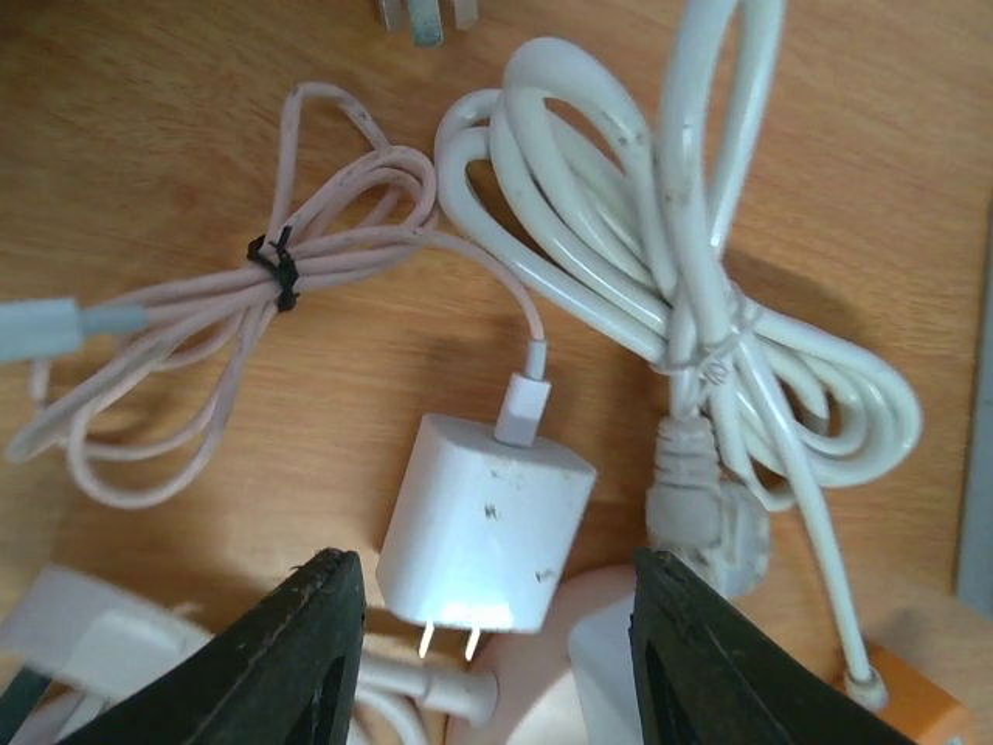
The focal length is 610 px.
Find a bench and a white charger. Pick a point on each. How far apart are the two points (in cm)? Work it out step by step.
Bench: at (124, 140), depth ≈ 11.7 cm
White charger: at (486, 520), depth ≈ 13.4 cm
Gap across the image ≈ 10.5 cm
Depth gap = 13.4 − 11.7 = 1.7 cm
Total distance = √(gap across the image² + depth gap²) = √(10.5² + 1.7²) = 10.6 cm
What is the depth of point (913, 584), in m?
0.242
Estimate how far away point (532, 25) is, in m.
0.140
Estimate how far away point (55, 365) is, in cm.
12.1
